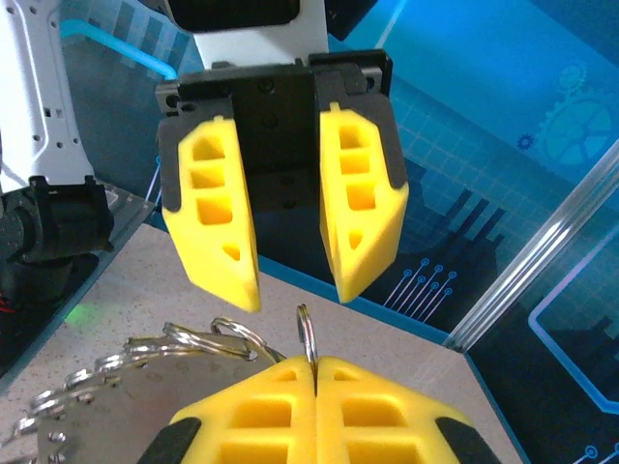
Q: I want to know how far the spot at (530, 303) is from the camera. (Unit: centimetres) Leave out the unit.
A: 78.0
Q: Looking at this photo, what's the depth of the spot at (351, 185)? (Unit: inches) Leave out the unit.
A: 4.8
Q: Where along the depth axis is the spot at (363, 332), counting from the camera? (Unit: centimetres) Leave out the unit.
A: 70.4
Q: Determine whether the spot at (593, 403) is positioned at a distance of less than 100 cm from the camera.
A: yes
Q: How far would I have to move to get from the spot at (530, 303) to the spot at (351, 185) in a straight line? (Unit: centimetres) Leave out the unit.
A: 80.9
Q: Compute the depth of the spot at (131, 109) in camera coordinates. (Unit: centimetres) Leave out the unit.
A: 63.7
